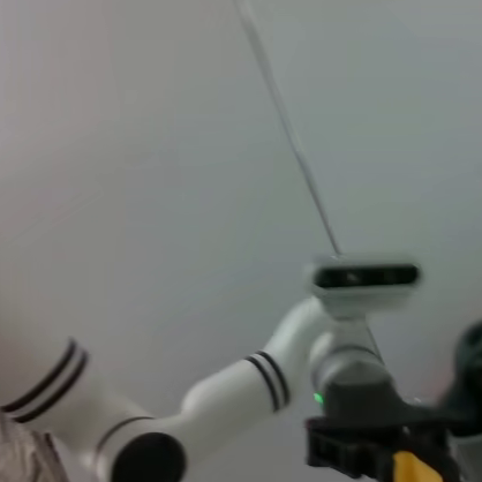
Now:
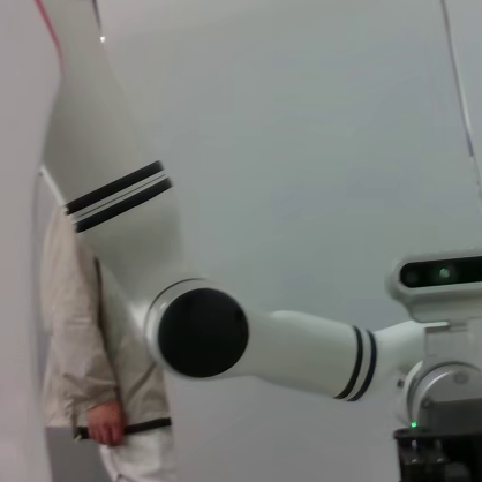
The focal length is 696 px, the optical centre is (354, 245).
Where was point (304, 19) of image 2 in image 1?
[156, 146]
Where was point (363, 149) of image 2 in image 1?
[235, 256]
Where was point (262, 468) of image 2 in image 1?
out of view
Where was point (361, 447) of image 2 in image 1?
out of view
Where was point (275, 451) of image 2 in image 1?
out of view
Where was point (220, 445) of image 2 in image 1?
out of view
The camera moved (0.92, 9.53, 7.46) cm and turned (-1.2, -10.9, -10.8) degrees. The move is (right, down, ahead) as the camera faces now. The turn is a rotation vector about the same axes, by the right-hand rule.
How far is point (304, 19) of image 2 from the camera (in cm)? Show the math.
Match in image 1: (156, 146)
Lens distortion: small
Corrected for the turn = (156, 146) rotated by (1.2, 10.9, 10.8) degrees = (315, 112)
Disparity in y = 112 - 19 = 93 px
Pixels from centre = 112 - 245 = -133 px
Depth = (focal length · move down - pixels from centre · move ahead) / disparity = (696 · 9.53 - (-133) · 7.46) / 93 = (6632.88 - (-992.18)) / 93 = 7625.06 / 93 = 82.0 cm
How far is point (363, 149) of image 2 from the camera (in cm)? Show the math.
Match in image 1: (235, 256)
Lens distortion: small
Corrected for the turn = (235, 256) rotated by (1.2, 10.9, 10.8) degrees = (369, 232)
Disparity in y = 232 - 149 = 83 px
Pixels from centre = 232 - 245 = -13 px
Depth = (focal length · move down - pixels from centre · move ahead) / disparity = (696 · 9.53 - (-13) · 7.46) / 83 = (6632.88 - (-96.98)) / 83 = 6729.86 / 83 = 81.1 cm
